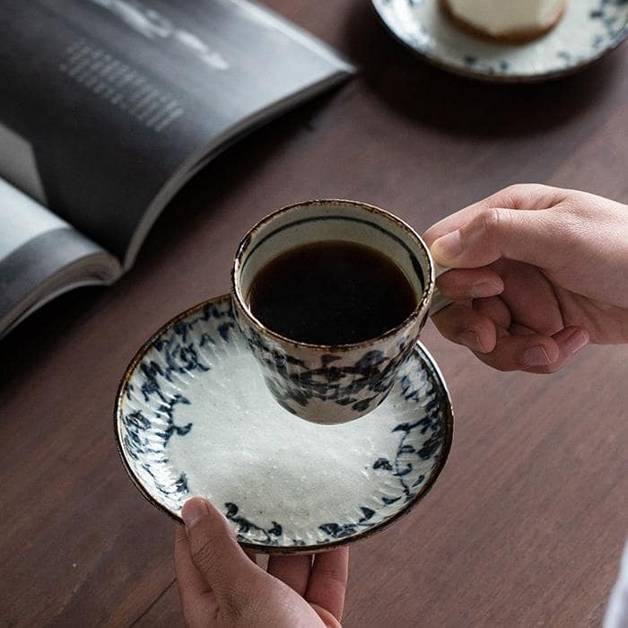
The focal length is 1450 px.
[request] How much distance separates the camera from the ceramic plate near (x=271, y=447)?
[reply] 25.4 inches
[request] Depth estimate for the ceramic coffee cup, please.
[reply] 22.7 inches
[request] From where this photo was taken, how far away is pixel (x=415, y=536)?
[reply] 25.9 inches
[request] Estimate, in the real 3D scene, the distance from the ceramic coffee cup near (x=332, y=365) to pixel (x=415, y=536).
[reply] 4.8 inches
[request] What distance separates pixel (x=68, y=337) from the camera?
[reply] 28.7 inches
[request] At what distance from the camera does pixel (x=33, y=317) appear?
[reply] 29.0 inches
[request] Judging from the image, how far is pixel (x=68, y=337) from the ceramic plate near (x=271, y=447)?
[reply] 5.6 inches
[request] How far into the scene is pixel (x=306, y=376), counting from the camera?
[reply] 23.0 inches
